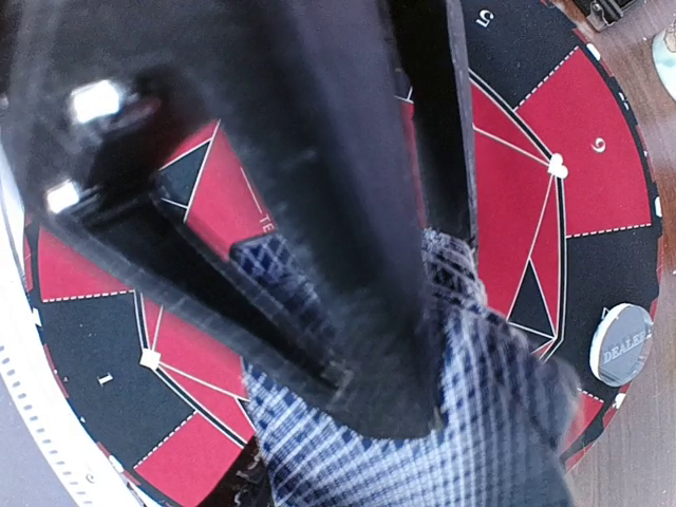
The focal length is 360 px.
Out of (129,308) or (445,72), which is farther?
(129,308)

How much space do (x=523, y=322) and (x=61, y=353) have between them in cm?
32.2

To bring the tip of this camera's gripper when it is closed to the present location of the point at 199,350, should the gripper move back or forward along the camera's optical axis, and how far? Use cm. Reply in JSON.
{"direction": "forward", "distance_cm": 10.9}

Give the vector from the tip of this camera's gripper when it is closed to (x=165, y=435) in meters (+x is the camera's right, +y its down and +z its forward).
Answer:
(-0.124, 0.073, 0.113)

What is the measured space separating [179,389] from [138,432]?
5.7 cm

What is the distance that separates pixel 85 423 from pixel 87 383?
0.038 m

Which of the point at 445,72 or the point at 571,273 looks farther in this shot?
the point at 571,273

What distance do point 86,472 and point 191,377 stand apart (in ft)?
0.528

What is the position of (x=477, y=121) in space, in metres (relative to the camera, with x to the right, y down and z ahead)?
(0.081, -0.077, 0.195)

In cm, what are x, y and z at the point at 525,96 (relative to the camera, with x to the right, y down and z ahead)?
(11.7, -9.8, 19.4)

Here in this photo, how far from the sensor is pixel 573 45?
0.192m

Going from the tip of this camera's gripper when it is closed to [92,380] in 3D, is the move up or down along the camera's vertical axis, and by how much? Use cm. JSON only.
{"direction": "down", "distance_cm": 3.8}

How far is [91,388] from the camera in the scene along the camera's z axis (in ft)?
0.664

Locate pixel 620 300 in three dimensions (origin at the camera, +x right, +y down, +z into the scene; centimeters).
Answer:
(20.0, 3.6, 20.3)

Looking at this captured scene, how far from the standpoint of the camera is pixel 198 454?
20.6cm

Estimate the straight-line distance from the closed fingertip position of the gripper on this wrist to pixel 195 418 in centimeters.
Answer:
15.9

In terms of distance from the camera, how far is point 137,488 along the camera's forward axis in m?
0.208

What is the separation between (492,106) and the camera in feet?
0.639

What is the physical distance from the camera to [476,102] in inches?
7.66

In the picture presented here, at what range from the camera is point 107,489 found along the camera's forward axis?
208mm

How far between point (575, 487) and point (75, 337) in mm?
413

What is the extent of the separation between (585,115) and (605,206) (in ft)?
0.210

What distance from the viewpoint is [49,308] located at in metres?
0.199

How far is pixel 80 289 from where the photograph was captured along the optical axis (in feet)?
0.652
